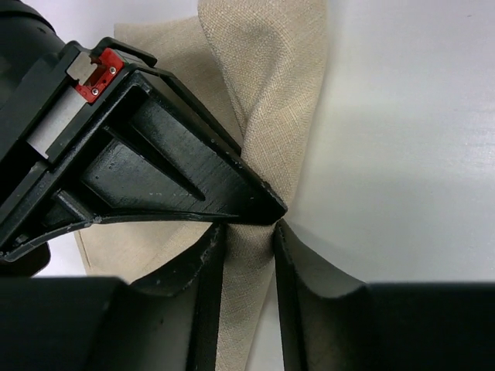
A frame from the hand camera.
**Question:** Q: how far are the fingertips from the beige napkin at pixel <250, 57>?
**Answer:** I'd put it at 7.7 cm.

